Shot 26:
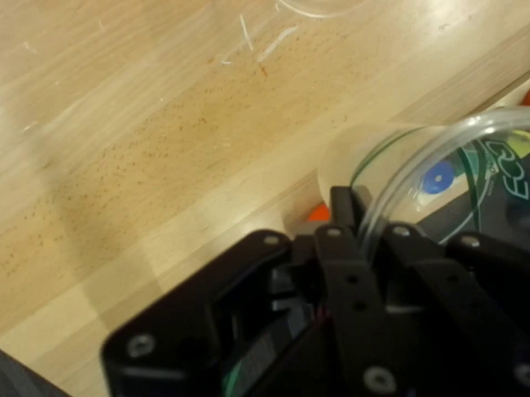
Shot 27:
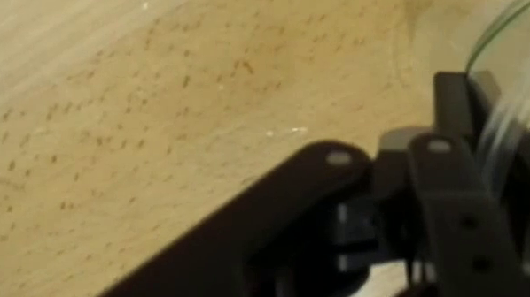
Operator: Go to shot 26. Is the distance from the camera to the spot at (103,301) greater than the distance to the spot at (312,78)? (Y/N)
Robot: Y.
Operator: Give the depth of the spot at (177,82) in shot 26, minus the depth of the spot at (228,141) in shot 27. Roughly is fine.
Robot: 4 inches.
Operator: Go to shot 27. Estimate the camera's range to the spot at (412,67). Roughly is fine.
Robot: About 8 inches.
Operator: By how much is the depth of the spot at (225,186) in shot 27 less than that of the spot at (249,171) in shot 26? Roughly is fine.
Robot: 5 inches.
